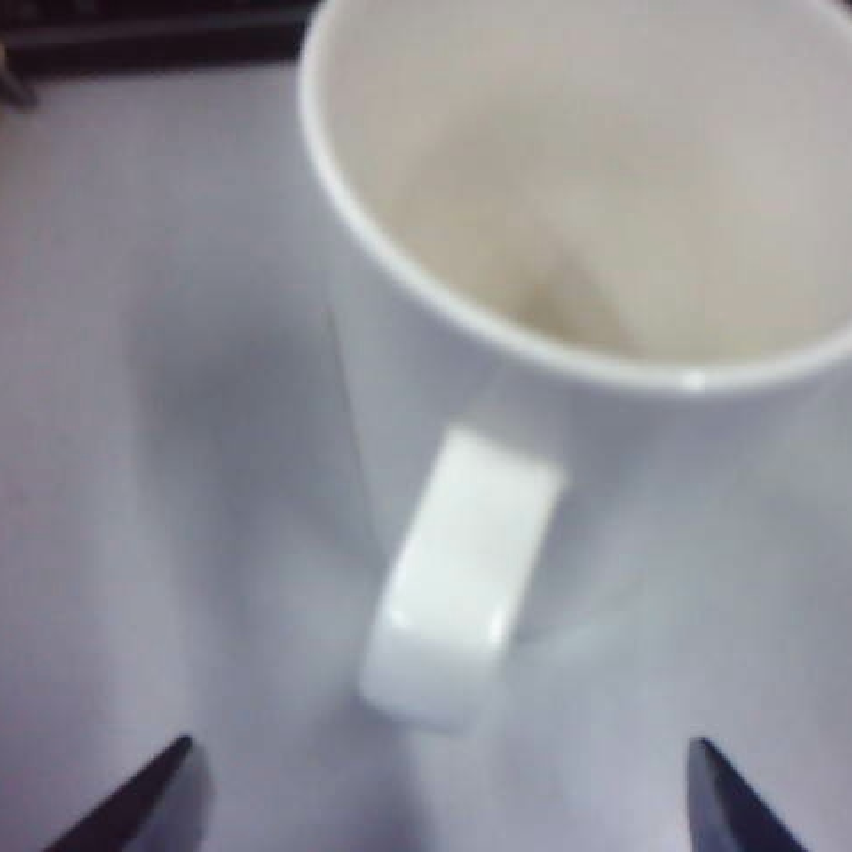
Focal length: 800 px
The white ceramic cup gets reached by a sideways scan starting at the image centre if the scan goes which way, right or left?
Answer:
right
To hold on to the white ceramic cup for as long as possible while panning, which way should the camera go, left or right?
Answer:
right
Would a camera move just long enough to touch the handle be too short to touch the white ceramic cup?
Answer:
yes
